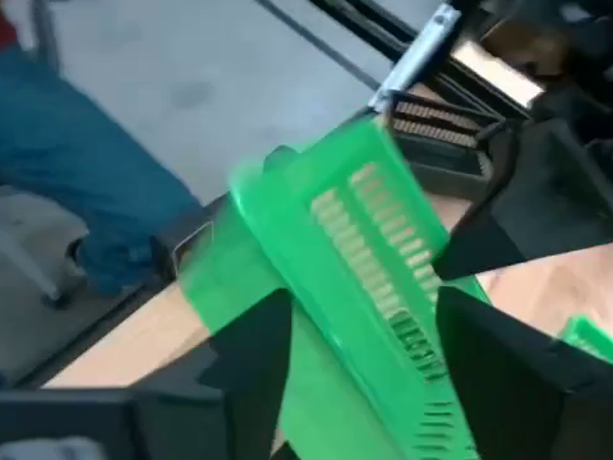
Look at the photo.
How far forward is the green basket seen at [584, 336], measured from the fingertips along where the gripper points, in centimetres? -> 20.9 cm
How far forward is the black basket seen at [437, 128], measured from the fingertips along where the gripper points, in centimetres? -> 41.9 cm
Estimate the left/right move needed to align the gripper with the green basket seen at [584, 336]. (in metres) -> right 0.216 m
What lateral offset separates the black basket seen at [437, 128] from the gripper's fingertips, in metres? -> right 0.128 m
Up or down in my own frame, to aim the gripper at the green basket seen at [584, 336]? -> down
